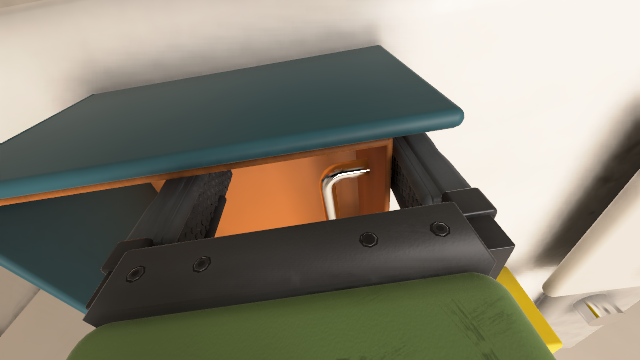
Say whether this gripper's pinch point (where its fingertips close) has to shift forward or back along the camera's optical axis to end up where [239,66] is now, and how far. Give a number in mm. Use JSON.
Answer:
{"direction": "forward", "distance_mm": 31}

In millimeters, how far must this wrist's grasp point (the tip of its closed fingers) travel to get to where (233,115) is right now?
48

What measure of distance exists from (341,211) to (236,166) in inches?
6.87

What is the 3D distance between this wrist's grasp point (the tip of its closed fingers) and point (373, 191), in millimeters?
55

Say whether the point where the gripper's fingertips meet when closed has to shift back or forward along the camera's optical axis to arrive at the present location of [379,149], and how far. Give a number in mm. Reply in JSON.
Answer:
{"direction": "back", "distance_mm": 30}

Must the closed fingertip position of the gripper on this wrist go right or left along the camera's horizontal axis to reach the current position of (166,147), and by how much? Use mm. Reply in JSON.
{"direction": "left", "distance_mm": 48}

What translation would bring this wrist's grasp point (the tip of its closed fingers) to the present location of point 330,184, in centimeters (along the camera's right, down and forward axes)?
(1.9, 2.5, 1.5)

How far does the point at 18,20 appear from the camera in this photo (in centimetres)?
17.5

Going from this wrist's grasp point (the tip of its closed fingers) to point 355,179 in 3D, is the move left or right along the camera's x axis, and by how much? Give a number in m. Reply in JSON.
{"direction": "right", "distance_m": 0.047}

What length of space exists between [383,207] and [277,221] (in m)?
0.162

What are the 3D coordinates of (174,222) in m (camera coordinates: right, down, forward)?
(-0.055, 0.016, 0.093)

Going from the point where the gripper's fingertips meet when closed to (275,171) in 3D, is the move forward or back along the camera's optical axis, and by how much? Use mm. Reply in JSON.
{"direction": "forward", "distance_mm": 77}

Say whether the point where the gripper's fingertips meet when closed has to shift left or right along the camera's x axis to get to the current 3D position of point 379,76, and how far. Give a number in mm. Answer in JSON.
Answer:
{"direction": "right", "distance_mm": 42}

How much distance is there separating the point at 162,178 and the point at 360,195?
0.167m

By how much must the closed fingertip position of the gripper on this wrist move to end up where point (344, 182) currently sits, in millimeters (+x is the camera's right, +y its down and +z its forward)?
(36, 24, 90)

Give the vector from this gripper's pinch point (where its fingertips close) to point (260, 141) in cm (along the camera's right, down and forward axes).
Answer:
(-1.0, 0.8, -6.1)

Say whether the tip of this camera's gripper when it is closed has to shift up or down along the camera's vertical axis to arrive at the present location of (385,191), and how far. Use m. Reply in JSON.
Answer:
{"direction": "down", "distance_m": 0.028}

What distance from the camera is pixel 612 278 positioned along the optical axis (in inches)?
12.82

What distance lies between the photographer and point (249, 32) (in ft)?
0.564

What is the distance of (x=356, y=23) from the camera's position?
0.171 m
